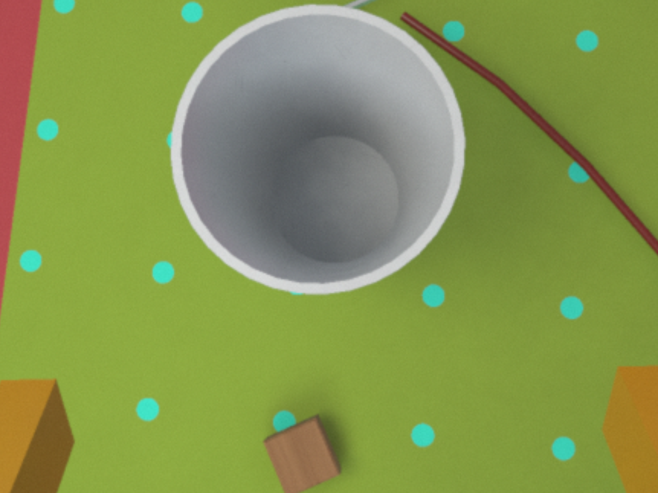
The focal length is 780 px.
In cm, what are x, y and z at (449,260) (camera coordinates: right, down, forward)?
(5.1, 0.6, 33.0)

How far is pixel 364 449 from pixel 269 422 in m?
0.041

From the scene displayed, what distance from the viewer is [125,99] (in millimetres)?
344

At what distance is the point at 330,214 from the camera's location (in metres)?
0.330

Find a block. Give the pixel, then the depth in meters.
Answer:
[303, 455], 0.312 meters

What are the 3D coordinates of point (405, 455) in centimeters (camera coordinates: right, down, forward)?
(3.2, 8.7, 32.4)

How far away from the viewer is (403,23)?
340mm

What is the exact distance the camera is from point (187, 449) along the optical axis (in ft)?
1.080

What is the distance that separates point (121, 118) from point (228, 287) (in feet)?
0.292

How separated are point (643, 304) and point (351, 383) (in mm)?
127

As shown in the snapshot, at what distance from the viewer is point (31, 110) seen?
34.6cm

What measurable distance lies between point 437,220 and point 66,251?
7.32 inches

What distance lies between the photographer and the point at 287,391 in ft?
1.079

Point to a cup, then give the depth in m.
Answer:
(318,148), 0.333 m

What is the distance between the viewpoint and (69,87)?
0.346m

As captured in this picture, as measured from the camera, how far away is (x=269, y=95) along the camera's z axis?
27.5cm
